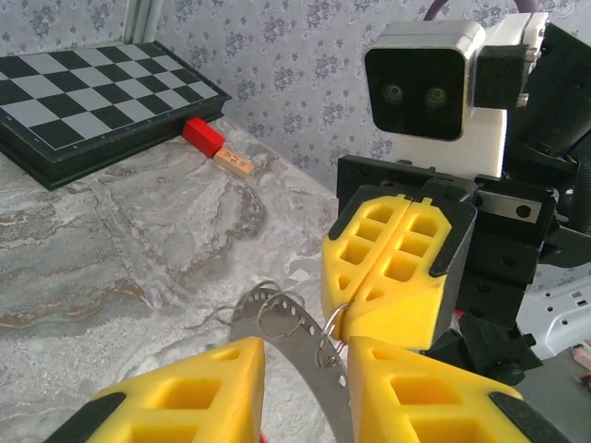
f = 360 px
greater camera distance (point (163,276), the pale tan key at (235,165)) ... the pale tan key at (235,165)
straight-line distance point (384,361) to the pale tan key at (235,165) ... 53.5 cm
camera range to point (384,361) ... 7.5 cm
